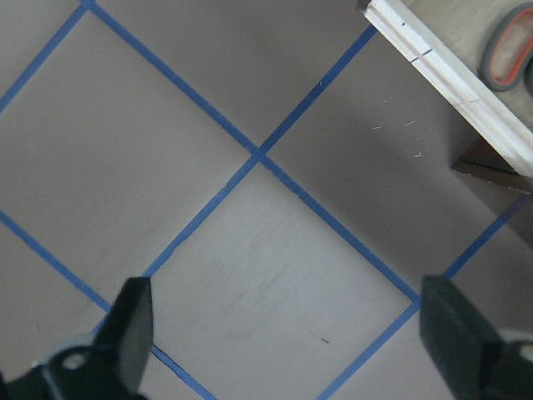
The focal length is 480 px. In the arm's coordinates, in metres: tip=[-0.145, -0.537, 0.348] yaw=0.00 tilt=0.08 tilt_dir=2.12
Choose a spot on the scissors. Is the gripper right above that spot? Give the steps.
Scissors: pixel (531, 43)
Spot straight below the gripper: (272, 195)
Offset right in the picture ≈ 0.198 m
Offset up in the picture ≈ 0.132 m
Picture right, in the arm's axes = (cos(yaw), sin(yaw)) = (cos(0.00), sin(0.00)) = (1.000, 0.000)
Picture up, in the arm's axes = (-sin(yaw), cos(yaw)) = (0.000, 1.000)
Move = offset right × picture right + offset up × picture up = 0.198 × (1.000, 0.000) + 0.132 × (0.000, 1.000) = (0.198, 0.132) m
Goal = tip + move = (-0.145, -0.537) + (0.198, 0.132) = (0.053, -0.405) m
Distance to move = √(0.198² + 0.132²) = 0.238 m
Lined up (within 0.02 m)? 0.238 ≥ 0.02, so no
